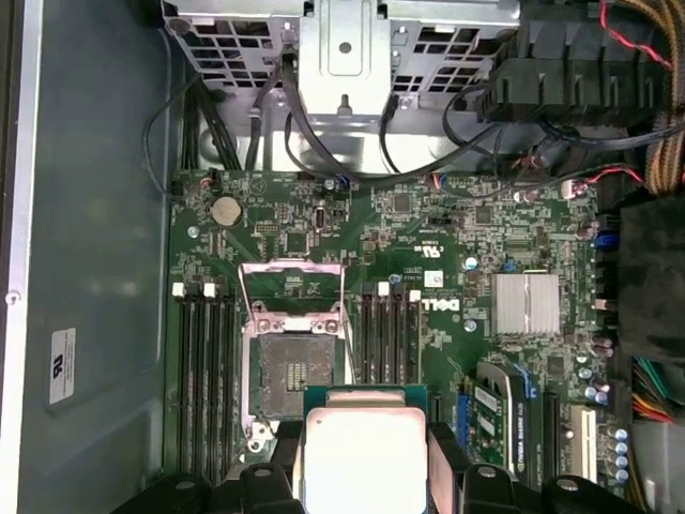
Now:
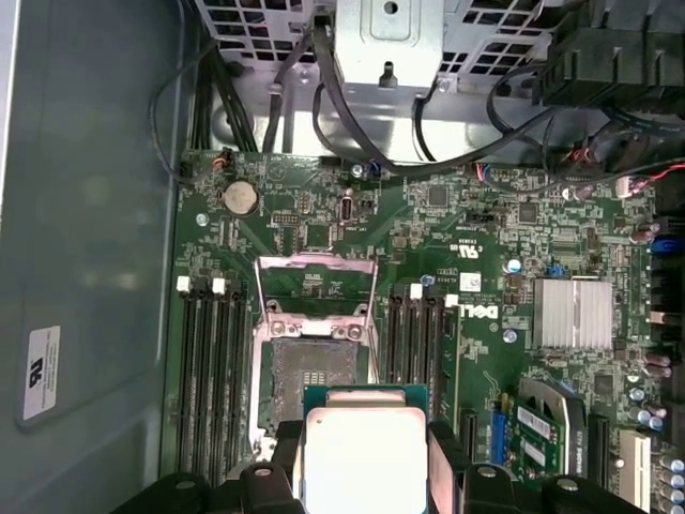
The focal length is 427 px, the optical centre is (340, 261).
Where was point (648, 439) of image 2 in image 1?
[593, 412]
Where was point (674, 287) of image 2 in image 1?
[614, 277]
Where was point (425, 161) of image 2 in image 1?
[390, 172]
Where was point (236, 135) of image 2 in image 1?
[221, 155]
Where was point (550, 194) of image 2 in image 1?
[503, 197]
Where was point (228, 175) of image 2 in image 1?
[215, 191]
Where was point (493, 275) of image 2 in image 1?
[454, 272]
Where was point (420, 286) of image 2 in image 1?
[387, 284]
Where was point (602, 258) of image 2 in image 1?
[551, 253]
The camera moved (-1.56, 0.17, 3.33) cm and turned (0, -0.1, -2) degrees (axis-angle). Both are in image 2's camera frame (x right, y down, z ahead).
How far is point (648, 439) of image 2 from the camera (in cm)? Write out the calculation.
In image 1: (593, 412)
Lens distortion: small
Corrected for the turn = (593, 412) rotated by (0, 0.1, 2) degrees = (589, 421)
Parallax in x = 589 − 648 = -59 px
Pixels from centre = 589 − 340 = 249 px
Depth = (focal length × move right − pixels from centre × move ahead) / parallax = (427 × (-1.56) − 249 × 3.33) / (-59) = (-666.12 − 829.17) / (-59) = -1495.29 / (-59) = 25.3 cm
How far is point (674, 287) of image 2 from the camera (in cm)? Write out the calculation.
In image 1: (614, 277)
Lens distortion: small
Corrected for the turn = (614, 277) rotated by (0, 0.1, 2) degrees = (614, 287)
Parallax in x = 614 − 674 = -60 px
Pixels from centre = 614 − 340 = 274 px
Depth = (focal length × move right − pixels from centre × move ahead) / parallax = (427 × (-1.56) − 274 × 3.33) / (-60) = (-666.12 − 912.42) / (-60) = -1578.54 / (-60) = 26.3 cm
